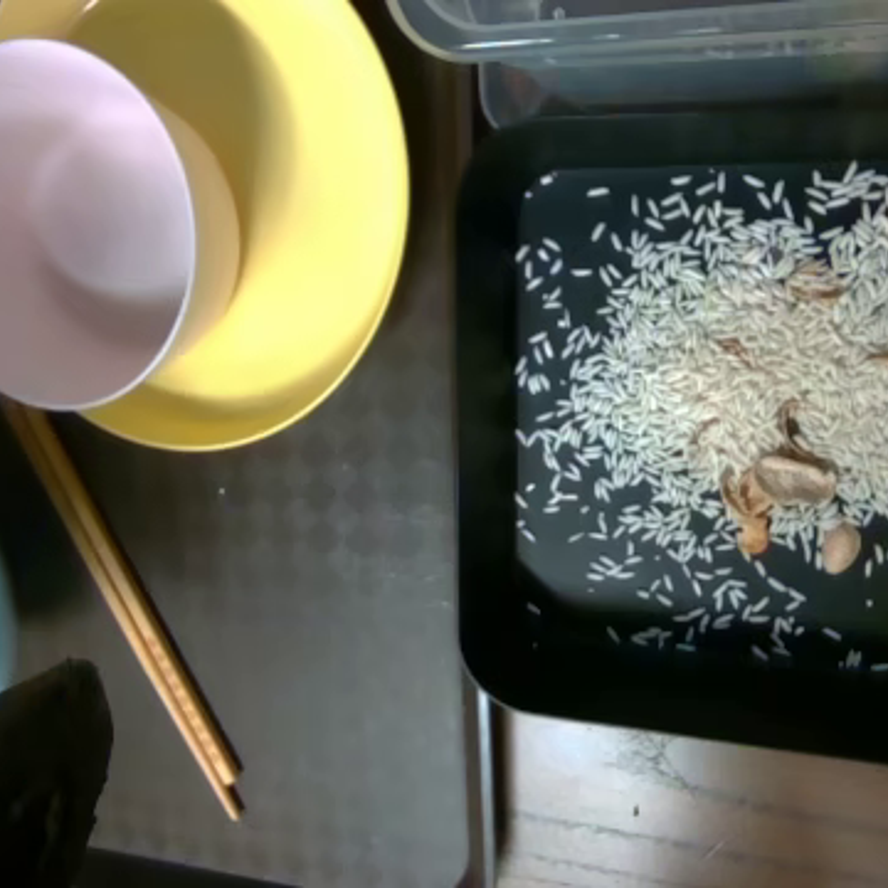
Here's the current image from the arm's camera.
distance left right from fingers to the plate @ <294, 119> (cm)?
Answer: 7.2 centimetres to the left
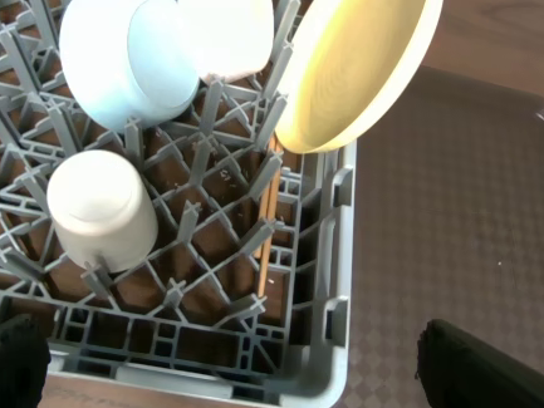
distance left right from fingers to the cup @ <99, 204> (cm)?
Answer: 8.0 centimetres to the left
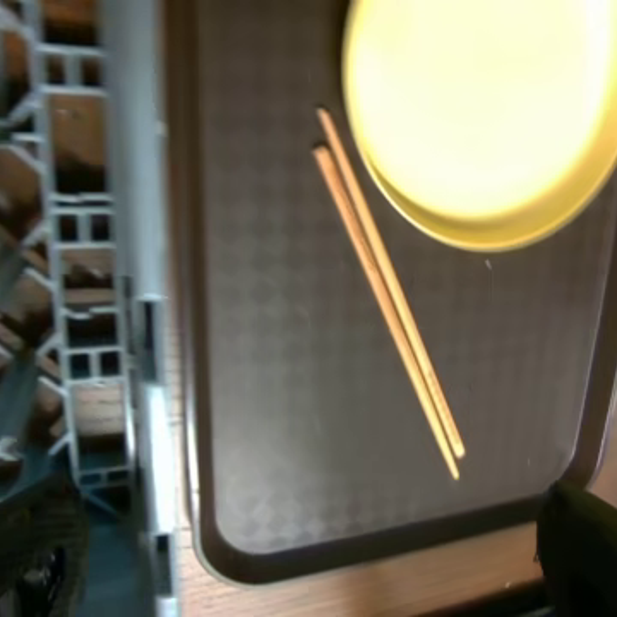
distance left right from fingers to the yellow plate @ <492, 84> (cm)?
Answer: 10.0 centimetres to the right
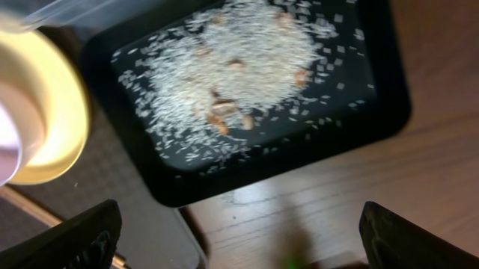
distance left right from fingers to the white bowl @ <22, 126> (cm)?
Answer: 21.6 centimetres to the left
